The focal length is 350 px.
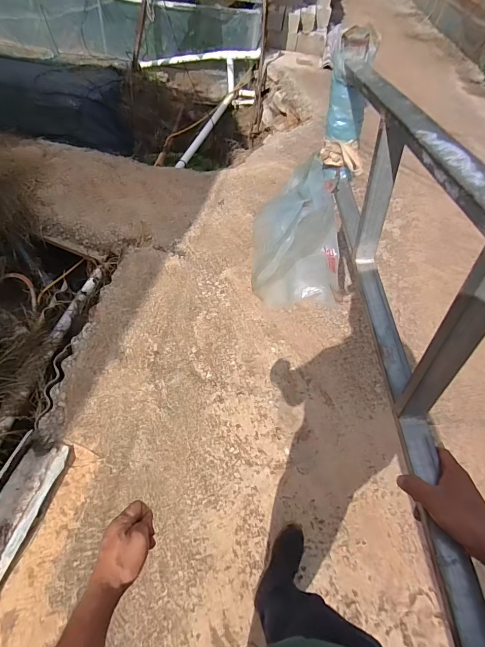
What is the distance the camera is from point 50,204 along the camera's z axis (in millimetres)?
2467

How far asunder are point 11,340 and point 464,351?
6.965 ft

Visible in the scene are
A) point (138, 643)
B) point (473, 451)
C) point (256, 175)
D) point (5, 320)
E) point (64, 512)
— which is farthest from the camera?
point (256, 175)

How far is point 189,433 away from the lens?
140.9 cm

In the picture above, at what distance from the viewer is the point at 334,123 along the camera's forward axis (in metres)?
0.816

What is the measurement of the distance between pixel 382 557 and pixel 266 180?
230.1 cm

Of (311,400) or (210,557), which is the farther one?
(311,400)

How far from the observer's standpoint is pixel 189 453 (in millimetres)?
1362

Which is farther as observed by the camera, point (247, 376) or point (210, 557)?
point (247, 376)

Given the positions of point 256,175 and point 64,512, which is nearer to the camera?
point 64,512

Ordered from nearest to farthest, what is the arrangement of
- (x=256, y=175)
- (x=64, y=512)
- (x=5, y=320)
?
(x=64, y=512) < (x=5, y=320) < (x=256, y=175)

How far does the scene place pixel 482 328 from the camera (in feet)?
1.218

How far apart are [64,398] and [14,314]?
1.094 metres

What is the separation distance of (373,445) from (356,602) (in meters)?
0.509

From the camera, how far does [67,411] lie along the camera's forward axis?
141.1 cm

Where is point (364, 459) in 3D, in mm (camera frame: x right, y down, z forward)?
(474, 527, 1408)

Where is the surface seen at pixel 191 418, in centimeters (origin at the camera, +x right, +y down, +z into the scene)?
(-20.9, 38.4, 144.2)

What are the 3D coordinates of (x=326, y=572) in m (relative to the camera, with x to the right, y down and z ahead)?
(0.273, 0.810, 1.198)

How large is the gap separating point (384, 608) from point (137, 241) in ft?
7.246

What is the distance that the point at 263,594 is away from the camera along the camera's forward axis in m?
1.026

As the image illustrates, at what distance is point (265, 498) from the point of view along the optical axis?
1.298 meters

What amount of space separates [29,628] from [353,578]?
987mm

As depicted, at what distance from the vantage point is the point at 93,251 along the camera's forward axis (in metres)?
2.402
